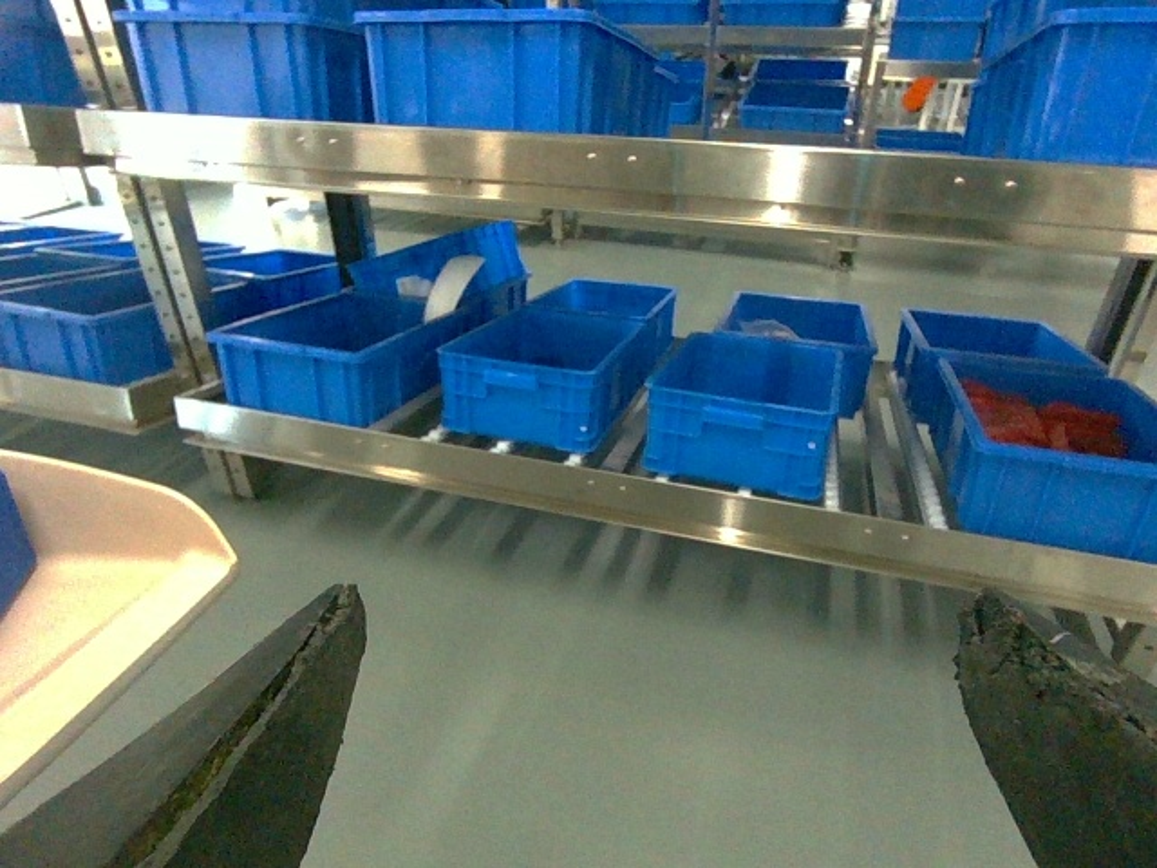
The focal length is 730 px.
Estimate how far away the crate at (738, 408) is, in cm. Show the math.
True size ~ 30.7 cm
Edge pixels: (649, 393), (834, 426)
Apparent size = sqrt((834 - 649)**2 + (426 - 393)**2) = 188 px
Depth = focal length * true size / apparent size = 730 * 30.7 / 188 = 119.2 cm
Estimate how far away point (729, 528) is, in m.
1.228
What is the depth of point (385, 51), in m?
1.036
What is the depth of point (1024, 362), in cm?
146.1
